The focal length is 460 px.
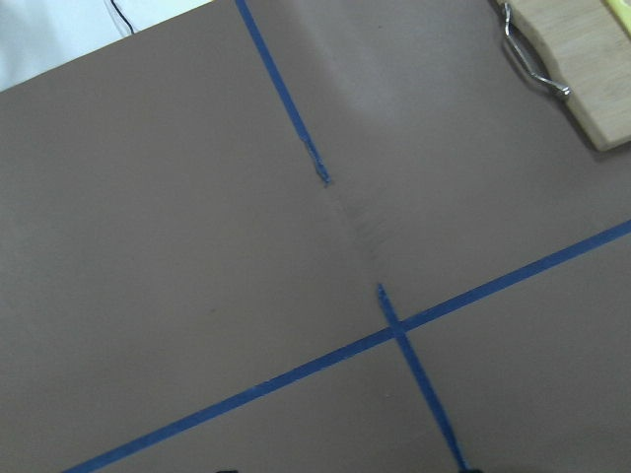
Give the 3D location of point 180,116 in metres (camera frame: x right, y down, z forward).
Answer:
(-0.138, -0.125, 0.468)

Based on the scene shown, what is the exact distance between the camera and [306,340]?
396 mm

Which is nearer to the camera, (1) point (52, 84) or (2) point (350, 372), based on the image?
(2) point (350, 372)

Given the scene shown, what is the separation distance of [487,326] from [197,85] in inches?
14.41

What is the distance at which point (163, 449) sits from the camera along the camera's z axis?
38.5 centimetres

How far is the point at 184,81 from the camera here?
0.479m

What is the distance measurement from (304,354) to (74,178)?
0.955 ft

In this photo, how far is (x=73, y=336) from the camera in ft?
1.374

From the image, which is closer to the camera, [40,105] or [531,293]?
[531,293]

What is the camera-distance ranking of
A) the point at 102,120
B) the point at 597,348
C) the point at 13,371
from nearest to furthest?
the point at 597,348
the point at 13,371
the point at 102,120

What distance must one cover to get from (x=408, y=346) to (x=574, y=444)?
144mm

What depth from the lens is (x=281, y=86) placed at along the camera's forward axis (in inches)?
18.34

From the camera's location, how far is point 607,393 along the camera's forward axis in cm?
35.9

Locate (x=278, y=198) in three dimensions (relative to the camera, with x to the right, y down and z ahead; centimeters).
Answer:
(-3.5, -3.8, 43.3)

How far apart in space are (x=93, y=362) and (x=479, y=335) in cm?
33.8

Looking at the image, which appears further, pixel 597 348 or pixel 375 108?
pixel 375 108

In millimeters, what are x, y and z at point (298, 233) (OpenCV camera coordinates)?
(-16, -6, 422)

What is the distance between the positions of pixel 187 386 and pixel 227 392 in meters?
0.036

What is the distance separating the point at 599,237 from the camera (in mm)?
392

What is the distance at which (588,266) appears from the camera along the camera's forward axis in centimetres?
38.6

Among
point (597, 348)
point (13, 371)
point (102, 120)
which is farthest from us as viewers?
point (102, 120)

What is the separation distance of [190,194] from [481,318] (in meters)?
0.288

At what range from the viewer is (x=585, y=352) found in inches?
14.53
